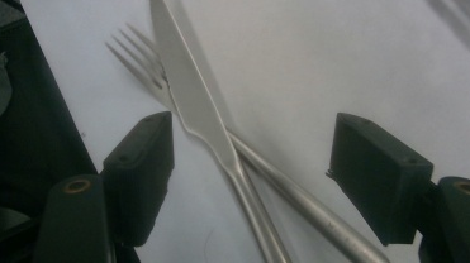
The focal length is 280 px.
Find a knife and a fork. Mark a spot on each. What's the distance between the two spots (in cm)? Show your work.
Knife: at (191, 96), depth ≈ 16.7 cm
Fork: at (145, 66), depth ≈ 17.4 cm
Gap in the image plane ≈ 3.6 cm
Depth gap = 17.4 - 16.7 = 0.7 cm
Total distance = √(gap in the image plane² + depth gap²) = √(3.6² + 0.7²) = 3.7 cm
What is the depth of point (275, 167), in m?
0.151
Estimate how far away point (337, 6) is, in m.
0.169
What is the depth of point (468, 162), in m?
0.146
